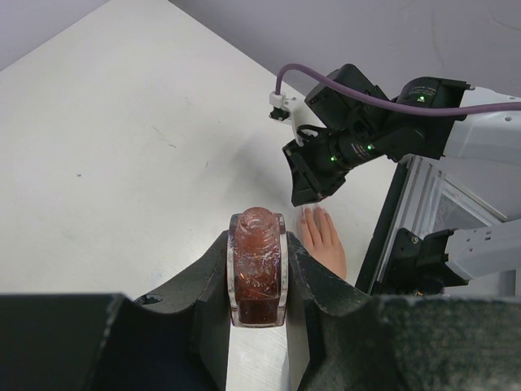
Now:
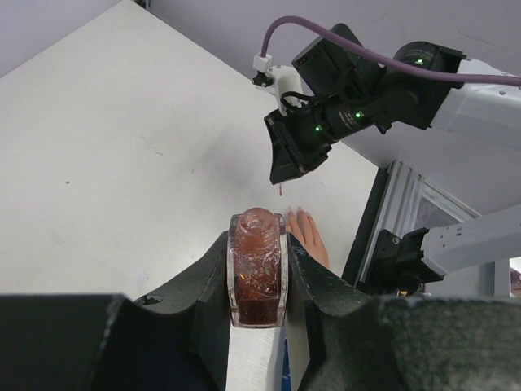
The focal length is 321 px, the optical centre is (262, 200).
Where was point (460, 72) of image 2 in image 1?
moved
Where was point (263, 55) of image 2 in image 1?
moved
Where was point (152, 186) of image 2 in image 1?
[166, 180]
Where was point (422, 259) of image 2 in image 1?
[447, 263]
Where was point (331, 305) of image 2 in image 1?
on the gripper
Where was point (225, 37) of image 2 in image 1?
[241, 25]
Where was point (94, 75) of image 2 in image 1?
[106, 63]
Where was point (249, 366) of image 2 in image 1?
[263, 367]
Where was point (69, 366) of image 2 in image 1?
on the gripper
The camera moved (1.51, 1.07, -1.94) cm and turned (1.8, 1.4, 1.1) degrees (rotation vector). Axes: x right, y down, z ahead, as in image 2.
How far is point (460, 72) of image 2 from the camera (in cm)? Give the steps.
Match in image 1: it moved, so can't triangulate
Estimated depth ≈ 30.5 cm
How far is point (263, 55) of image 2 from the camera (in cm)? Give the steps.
Match in image 1: it moved, so can't triangulate
Estimated depth ≈ 40.8 cm
